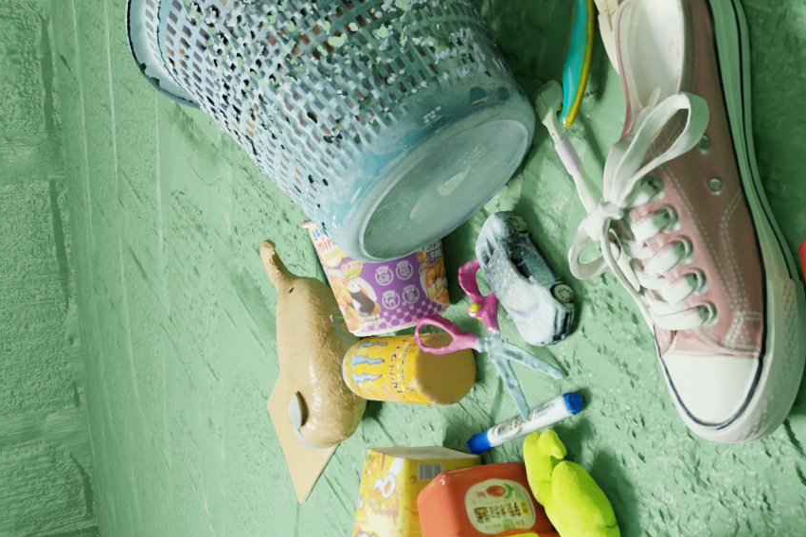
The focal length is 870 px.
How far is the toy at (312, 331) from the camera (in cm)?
88.4
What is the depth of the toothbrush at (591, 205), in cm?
52.3
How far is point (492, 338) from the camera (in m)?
0.62
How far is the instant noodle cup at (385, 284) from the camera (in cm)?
69.3
